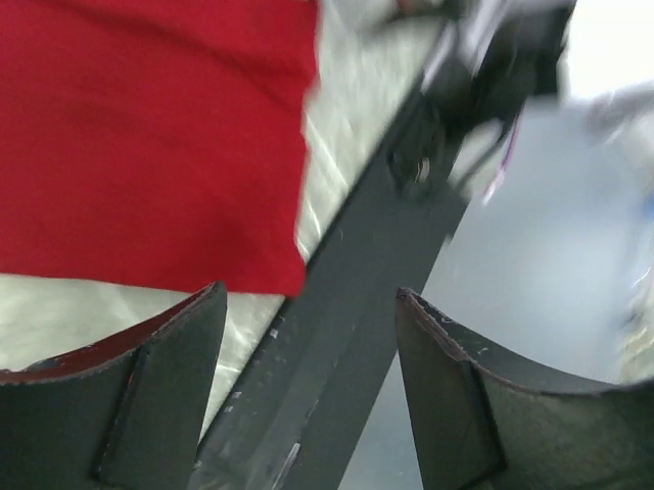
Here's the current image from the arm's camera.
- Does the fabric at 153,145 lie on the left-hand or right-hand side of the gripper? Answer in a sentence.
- From the hand's current position, the fabric at 153,145 is to the left.
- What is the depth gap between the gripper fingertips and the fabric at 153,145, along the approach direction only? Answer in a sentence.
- Only counting the approach direction, the fabric at 153,145 is forward of the fingertip plane by 15.8 cm.
